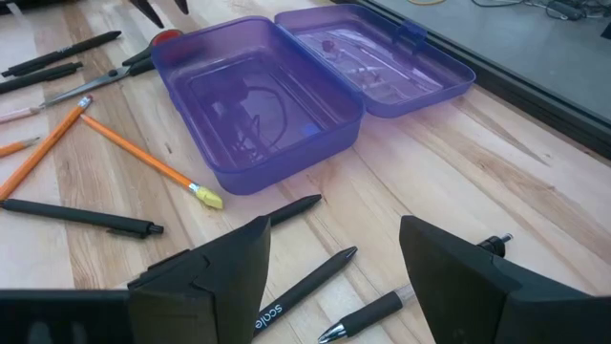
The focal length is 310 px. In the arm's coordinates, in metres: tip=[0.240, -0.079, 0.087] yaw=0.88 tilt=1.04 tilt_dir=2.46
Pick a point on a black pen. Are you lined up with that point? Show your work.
Black pen: pixel (315, 280)
Where the gripper would land, going straight down: (328, 313)
Offset right in the picture ≈ -0.008 m
Offset up in the picture ≈ 0.019 m
Picture right, in the arm's axes = (cos(yaw), sin(yaw)) = (cos(0.88), sin(0.88)) = (0.637, 0.771)
Picture up, in the arm's axes = (-sin(yaw), cos(yaw)) = (-0.771, 0.637)
Move = offset right × picture right + offset up × picture up = -0.008 × (0.637, 0.771) + 0.019 × (-0.771, 0.637) = (-0.020, 0.006) m
New position = tip + move = (0.240, -0.079) + (-0.020, 0.006) = (0.220, -0.073) m
Length of the move = √((-0.020)² + 0.006²) = 0.021 m
Lined up (within 0.02 m)? 0.021 ≥ 0.02, so no
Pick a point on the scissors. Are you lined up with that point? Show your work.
Scissors: pixel (136, 65)
Where the gripper would land, going straight down: (328, 313)
Offset right in the picture ≈ -0.215 m
Offset up in the picture ≈ 0.274 m
Picture right, in the arm's axes = (cos(yaw), sin(yaw)) = (cos(0.88), sin(0.88)) = (0.637, 0.771)
Picture up, in the arm's axes = (-sin(yaw), cos(yaw)) = (-0.771, 0.637)
Move = offset right × picture right + offset up × picture up = -0.215 × (0.637, 0.771) + 0.274 × (-0.771, 0.637) = (-0.348, 0.009) m
New position = tip + move = (0.240, -0.079) + (-0.348, 0.009) = (-0.108, -0.070) m
Length of the move = √((-0.348)² + 0.009²) = 0.348 m
Lined up (within 0.02 m)? 0.348 ≥ 0.02, so no
